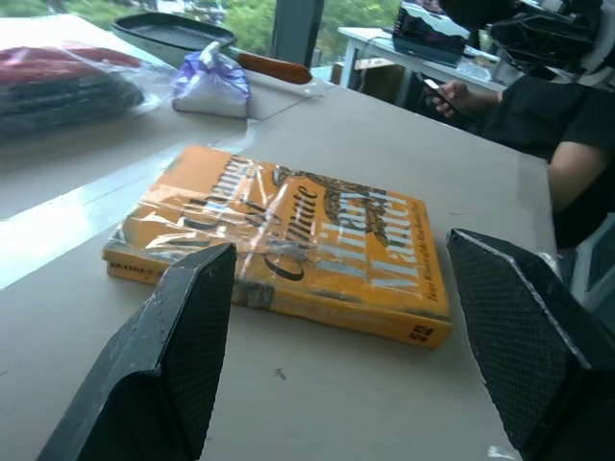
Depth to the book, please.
Roughly 276 mm
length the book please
Roughly 223 mm
